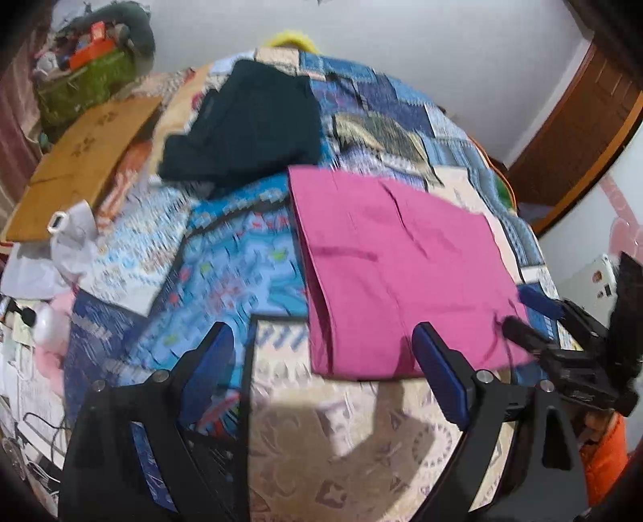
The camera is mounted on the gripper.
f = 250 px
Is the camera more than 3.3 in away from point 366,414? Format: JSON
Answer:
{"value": true}
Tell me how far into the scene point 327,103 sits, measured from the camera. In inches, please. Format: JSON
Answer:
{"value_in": 21.9}
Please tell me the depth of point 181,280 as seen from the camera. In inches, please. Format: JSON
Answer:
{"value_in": 8.9}
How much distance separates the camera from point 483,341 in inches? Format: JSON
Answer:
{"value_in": 5.6}
